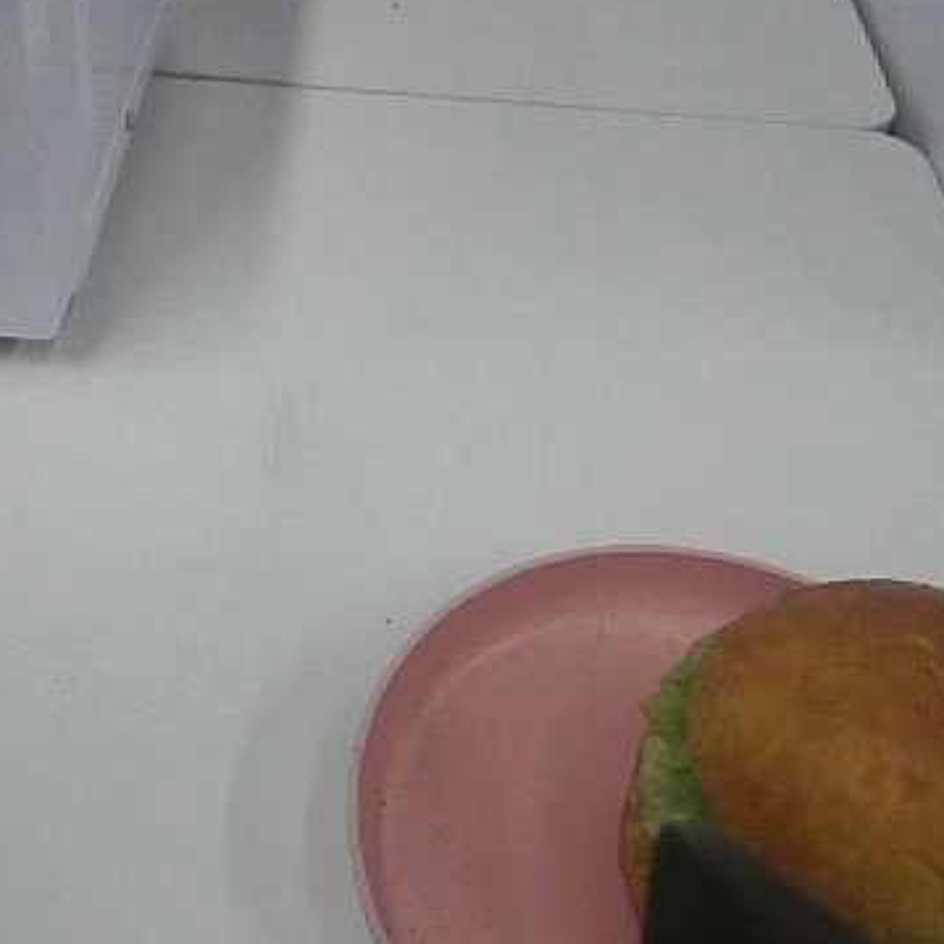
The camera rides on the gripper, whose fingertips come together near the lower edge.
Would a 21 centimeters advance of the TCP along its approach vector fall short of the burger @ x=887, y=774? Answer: nope
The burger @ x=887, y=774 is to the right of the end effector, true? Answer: yep
